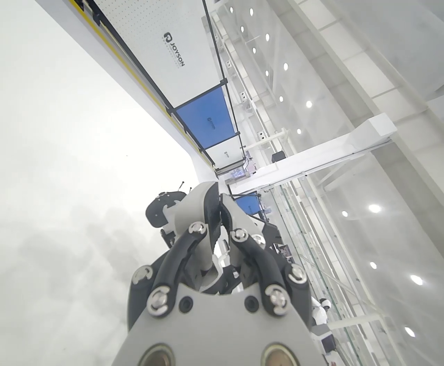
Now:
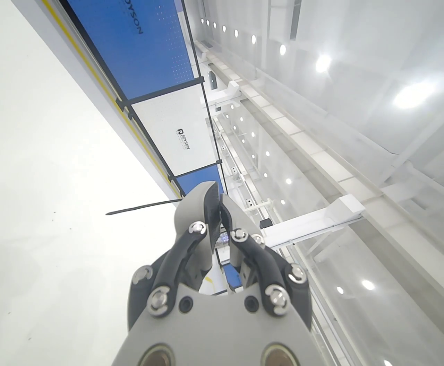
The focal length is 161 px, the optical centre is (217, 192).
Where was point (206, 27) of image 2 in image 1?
out of view
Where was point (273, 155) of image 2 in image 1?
[293, 68]
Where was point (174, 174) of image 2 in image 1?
[173, 105]
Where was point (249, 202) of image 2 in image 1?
[261, 135]
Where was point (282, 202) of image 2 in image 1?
[298, 131]
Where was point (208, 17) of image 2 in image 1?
out of view
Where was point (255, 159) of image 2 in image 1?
[269, 78]
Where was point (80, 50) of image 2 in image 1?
out of view
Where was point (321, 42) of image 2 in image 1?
out of view
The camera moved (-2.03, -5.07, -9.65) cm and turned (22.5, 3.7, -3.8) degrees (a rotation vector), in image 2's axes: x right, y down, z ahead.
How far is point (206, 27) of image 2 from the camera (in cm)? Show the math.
Same point in image 1: out of view, so can't triangulate
Estimated depth ≈ 690.7 cm
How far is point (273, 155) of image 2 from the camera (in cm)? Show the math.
Same point in image 1: (293, 68)
Lens distortion: small
Without the rotation = (293, 68) rotated by (-22.5, -3.7, 3.8) degrees = (273, 154)
Disparity in y = 154 − 155 = -1 px, too small to triangulate
Estimated depth ≈ 485.3 cm
